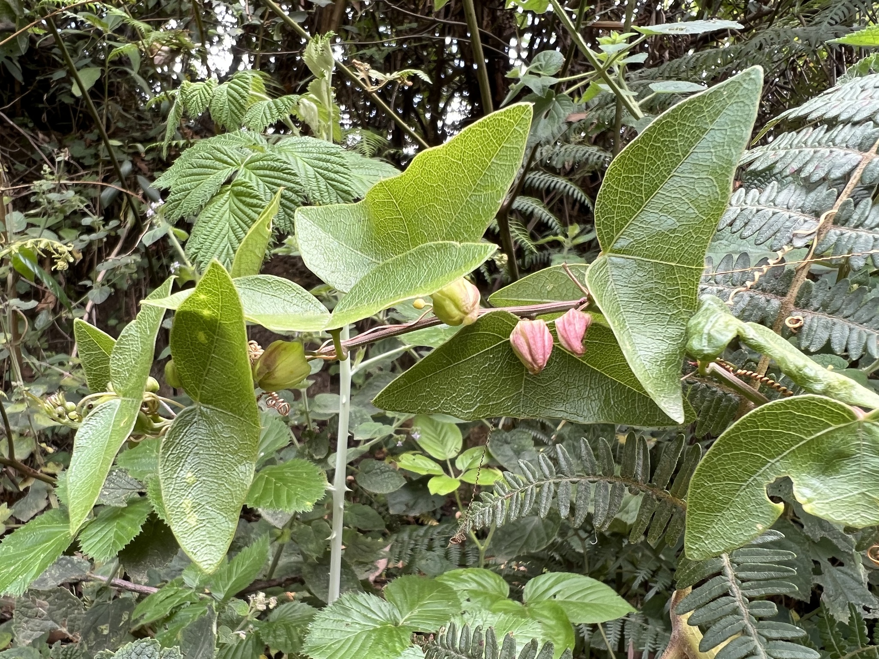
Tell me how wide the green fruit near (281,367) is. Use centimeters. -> 1.8 cm
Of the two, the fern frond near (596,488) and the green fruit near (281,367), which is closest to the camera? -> the green fruit
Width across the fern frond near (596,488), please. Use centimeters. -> 4.5 cm
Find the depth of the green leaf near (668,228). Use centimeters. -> 20.2 cm
